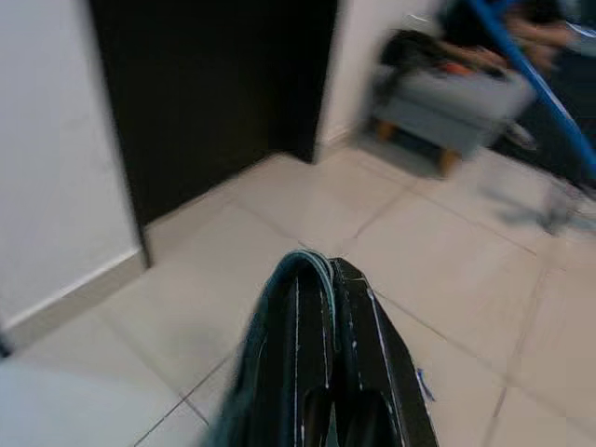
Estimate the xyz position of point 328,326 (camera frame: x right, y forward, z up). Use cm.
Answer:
(0.6, 7.8, -2.1)

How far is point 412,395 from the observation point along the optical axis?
0.224 ft

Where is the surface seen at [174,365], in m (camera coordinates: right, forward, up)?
(-0.297, 0.905, -0.338)

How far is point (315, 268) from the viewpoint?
92 millimetres

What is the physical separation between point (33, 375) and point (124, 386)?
19.6 centimetres

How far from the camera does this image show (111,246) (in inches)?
40.76

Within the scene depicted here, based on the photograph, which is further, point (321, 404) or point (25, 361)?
point (25, 361)

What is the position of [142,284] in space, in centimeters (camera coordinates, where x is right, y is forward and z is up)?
(-42.9, 104.5, -16.9)

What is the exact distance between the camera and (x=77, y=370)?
0.86 metres

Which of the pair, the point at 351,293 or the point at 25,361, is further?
the point at 25,361

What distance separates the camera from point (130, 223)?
1045mm

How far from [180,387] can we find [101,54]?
734mm

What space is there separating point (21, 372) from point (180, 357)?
13.10 inches

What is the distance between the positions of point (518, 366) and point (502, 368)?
2.06 inches

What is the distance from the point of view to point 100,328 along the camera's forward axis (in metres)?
0.94

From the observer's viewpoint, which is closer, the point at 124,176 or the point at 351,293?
the point at 351,293

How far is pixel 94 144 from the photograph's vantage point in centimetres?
84.3

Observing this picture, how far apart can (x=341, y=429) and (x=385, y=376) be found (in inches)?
0.50

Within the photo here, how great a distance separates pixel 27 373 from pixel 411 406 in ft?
3.41

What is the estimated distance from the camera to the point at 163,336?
94.9cm

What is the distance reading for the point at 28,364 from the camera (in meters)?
0.86
